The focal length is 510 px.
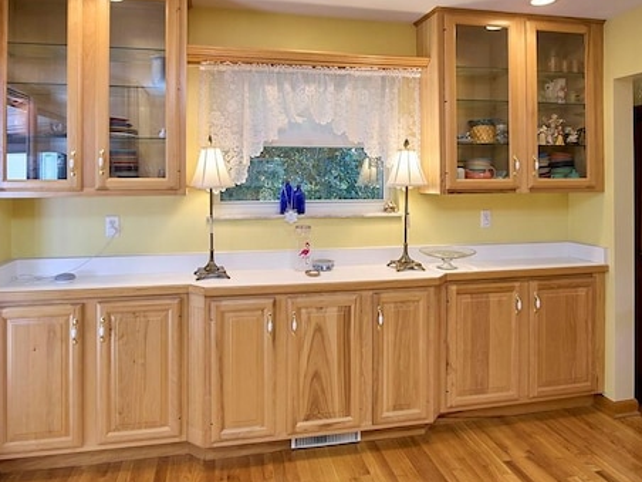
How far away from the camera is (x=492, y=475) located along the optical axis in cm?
253

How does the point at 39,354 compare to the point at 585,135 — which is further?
the point at 585,135

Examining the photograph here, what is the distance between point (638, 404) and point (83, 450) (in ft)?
10.8

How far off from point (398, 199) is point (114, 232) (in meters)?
1.75

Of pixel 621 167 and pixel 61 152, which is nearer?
pixel 61 152

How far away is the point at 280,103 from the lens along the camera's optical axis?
2918mm

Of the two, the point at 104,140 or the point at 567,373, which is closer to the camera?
the point at 104,140

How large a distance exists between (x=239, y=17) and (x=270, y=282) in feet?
5.18

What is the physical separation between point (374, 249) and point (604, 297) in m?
1.49

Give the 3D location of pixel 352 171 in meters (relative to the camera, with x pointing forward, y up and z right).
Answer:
(3.24, 0.45, 0.20)

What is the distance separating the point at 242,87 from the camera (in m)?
2.86

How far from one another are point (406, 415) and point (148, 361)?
4.67 ft

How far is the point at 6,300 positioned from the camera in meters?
2.42

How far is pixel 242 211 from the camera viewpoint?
308 centimetres

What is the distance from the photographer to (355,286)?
271 cm

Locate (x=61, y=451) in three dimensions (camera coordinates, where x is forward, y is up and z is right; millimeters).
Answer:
(2523, -1041, -1284)

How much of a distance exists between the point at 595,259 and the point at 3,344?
342cm

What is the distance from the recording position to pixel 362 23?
315cm

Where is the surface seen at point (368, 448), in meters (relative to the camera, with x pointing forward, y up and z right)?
(2.79, -1.13, 0.26)

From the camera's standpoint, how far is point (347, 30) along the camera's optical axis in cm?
313

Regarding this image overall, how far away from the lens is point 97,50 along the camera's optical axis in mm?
2532
